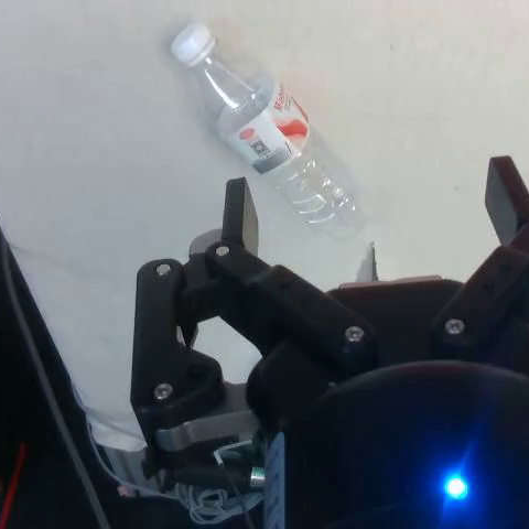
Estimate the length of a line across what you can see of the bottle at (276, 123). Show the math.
Actual span ≈ 6.5 cm
Edges: (242, 157), (298, 102)
Span in pixels = √((298 - 242)² + (157 - 102)²) = 78 px
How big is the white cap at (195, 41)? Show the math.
Actual span ≈ 3.2 cm
Edges: (178, 59), (208, 29)
Span in pixels = √((208 - 178)² + (59 - 29)²) = 42 px
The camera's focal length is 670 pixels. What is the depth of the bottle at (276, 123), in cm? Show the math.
Depth = focal length × actual span / span in pixels = 670 × 6.5 / 78 = 55.8 cm
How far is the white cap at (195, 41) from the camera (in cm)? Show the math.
Depth = focal length × actual span / span in pixels = 670 × 3.2 / 42 = 51.0 cm
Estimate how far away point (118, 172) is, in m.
0.636
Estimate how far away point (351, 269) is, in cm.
72.2
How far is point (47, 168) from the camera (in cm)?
63.2
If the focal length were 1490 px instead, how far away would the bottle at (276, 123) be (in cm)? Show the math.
Depth = focal length × actual span / span in pixels = 1490 × 6.5 / 78 = 124.2 cm
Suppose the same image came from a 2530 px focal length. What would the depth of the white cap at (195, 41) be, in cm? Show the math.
Depth = focal length × actual span / span in pixels = 2530 × 3.2 / 42 = 192.8 cm
